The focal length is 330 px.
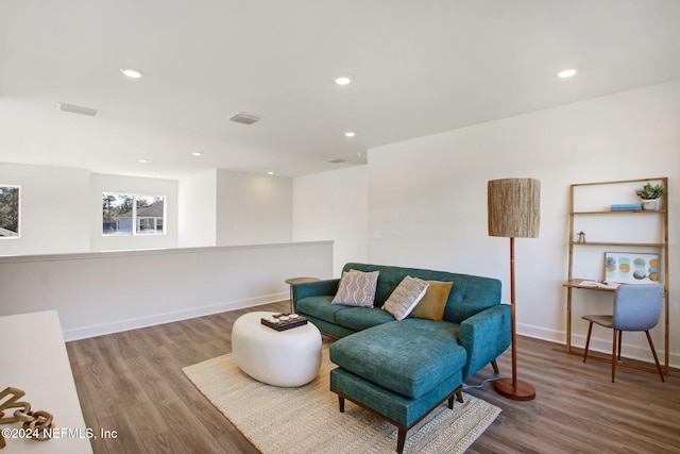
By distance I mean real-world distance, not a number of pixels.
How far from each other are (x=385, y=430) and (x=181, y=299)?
3.51m

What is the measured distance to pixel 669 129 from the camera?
3.00 meters

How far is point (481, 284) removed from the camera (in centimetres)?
294

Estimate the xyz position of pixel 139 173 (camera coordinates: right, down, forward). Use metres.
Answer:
(-5.07, -1.34, 8.23)

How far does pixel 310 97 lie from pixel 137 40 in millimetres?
1520

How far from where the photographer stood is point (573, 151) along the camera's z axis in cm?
349

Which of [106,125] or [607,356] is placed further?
[106,125]

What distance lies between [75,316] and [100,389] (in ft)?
5.31

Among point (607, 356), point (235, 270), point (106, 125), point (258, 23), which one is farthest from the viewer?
point (235, 270)

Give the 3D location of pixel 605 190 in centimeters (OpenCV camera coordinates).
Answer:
(271, -37, 332)

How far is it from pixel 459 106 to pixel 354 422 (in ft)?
10.5

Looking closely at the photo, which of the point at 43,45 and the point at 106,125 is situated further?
the point at 106,125

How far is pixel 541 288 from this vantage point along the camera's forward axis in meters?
3.73

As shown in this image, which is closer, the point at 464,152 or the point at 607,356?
the point at 607,356

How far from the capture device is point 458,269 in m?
4.37

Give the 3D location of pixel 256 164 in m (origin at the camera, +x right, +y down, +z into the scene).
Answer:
(-1.77, -1.33, 6.89)

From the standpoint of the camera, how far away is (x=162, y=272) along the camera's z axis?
4379 millimetres

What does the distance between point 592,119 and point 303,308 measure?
3677 millimetres

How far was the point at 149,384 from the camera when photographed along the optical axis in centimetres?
274

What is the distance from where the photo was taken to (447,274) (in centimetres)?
323

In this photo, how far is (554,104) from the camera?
3525 mm

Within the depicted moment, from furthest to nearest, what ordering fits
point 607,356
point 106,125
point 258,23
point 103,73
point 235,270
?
point 235,270 → point 106,125 → point 607,356 → point 103,73 → point 258,23

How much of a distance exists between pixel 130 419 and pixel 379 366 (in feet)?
5.83
